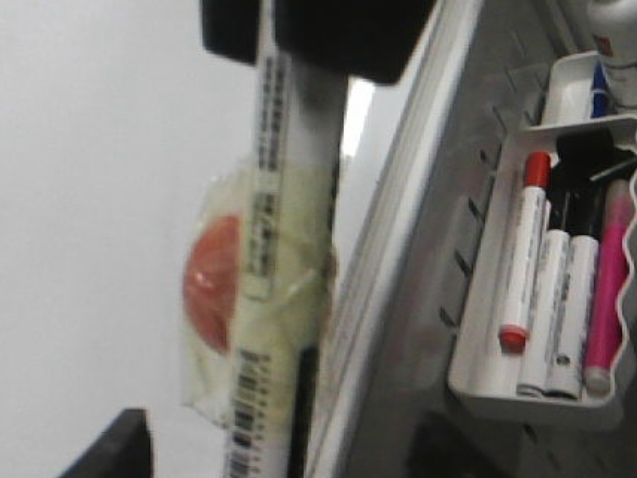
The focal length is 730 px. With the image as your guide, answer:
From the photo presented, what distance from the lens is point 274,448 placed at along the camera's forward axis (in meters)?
0.118

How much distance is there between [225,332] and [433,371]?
0.278 m

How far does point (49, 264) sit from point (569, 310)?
0.276 m

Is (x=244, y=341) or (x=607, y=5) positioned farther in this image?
(x=607, y=5)

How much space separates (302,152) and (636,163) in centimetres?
38.9

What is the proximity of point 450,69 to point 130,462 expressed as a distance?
10.96 inches

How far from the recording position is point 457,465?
0.312 ft

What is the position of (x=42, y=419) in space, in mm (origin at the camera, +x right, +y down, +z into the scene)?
(-86, 56, 226)

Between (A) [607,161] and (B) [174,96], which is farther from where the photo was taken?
(A) [607,161]

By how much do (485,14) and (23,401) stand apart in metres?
0.284

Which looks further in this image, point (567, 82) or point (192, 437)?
point (567, 82)

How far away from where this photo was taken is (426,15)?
0.365 ft

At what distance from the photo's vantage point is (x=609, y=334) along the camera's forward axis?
38.3cm

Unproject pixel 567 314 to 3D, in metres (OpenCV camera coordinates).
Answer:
(0.133, 0.041, 0.402)

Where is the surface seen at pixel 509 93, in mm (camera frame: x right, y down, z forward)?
(131, -100, 517)

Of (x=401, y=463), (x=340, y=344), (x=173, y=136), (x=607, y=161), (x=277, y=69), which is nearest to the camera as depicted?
(x=277, y=69)

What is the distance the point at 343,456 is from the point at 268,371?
134mm

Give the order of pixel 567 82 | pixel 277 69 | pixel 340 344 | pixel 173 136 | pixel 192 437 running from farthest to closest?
1. pixel 567 82
2. pixel 173 136
3. pixel 340 344
4. pixel 192 437
5. pixel 277 69

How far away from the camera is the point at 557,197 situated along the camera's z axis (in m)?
0.463

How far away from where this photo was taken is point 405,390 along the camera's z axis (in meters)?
0.363

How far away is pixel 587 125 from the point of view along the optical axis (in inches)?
18.58

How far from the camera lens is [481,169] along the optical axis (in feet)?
1.538

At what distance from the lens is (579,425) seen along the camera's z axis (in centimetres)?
36.9
